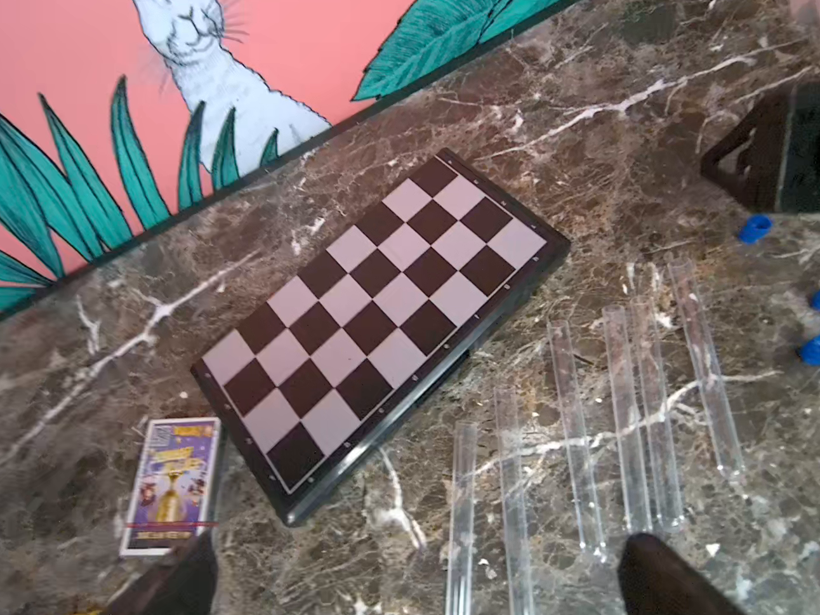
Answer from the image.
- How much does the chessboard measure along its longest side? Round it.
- 28 cm.
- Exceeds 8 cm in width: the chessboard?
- Yes.
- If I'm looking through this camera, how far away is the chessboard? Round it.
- 33 cm.
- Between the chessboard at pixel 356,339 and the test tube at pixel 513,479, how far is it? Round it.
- 15 cm.
